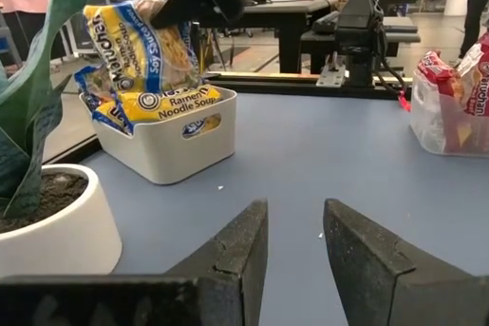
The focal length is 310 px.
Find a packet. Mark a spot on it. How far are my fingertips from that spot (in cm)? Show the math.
Where the fingertips would meet: at (297, 211), depth ≈ 11.0 cm
Packet: at (148, 56), depth ≈ 35.9 cm
Forward = object depth - fingertip depth = 35.9 - 11.0 = 24.9 cm
Right of the fingertips ≈ -15.1 cm
Down from the fingertips ≈ -13.8 cm
Total distance = √(forward² + right² + down²) = √(24.9² + (-15.1)² + (-13.8)²) = 32.2 cm
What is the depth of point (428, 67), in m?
0.395
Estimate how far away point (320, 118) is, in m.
0.525
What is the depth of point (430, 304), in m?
0.047
